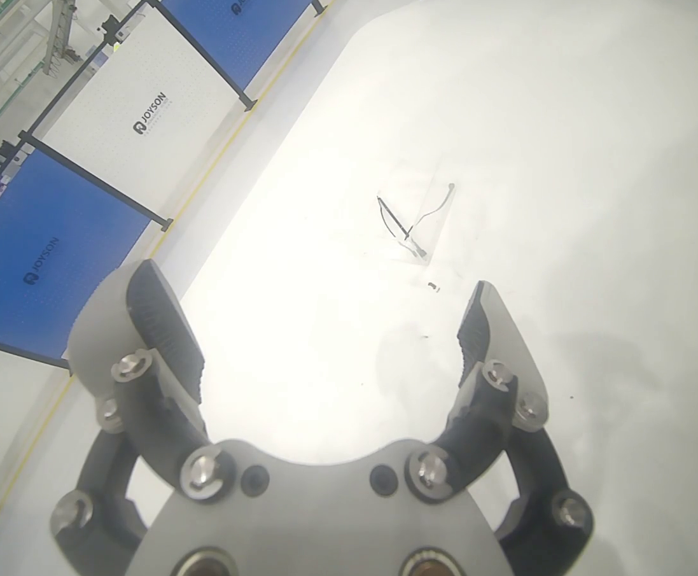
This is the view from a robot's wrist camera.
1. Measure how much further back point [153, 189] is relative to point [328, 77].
1.99m, approximately.
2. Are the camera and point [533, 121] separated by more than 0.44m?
No.
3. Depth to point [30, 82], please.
The depth is 3.20m.
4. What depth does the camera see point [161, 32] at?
Approximately 2.17m.
